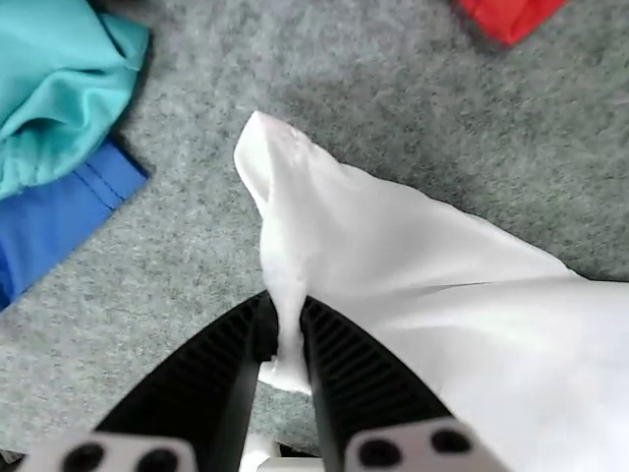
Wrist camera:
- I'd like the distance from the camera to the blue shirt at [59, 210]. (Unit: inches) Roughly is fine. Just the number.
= 6
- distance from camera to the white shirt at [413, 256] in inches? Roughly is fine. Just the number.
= 6
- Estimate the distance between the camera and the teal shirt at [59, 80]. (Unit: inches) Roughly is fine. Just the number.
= 5
